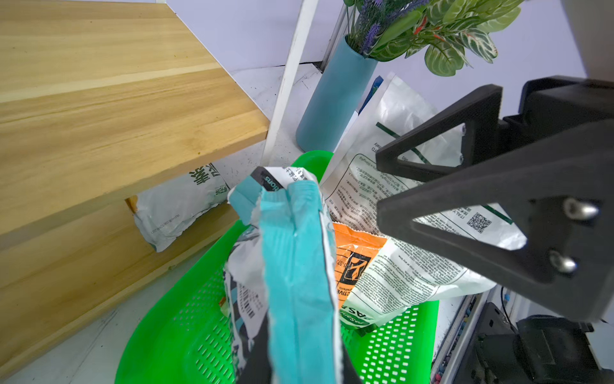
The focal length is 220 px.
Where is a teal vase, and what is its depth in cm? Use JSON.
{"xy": [348, 71], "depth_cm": 35.1}
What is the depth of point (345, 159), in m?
0.21
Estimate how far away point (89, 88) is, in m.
0.15
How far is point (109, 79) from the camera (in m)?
0.16
